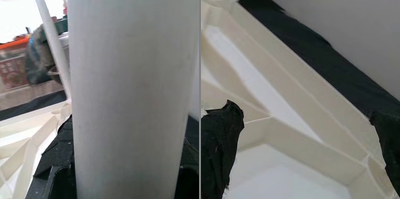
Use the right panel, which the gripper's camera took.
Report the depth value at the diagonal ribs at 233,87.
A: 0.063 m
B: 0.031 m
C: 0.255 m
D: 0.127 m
C: 0.255 m
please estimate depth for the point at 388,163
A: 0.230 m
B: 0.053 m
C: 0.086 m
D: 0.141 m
C: 0.086 m
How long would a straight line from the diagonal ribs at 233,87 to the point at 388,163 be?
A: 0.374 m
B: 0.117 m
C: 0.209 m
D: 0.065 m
C: 0.209 m
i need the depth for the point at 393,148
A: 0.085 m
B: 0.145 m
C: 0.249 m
A: 0.085 m
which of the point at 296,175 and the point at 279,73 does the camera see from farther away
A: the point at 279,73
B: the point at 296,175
A: the point at 279,73
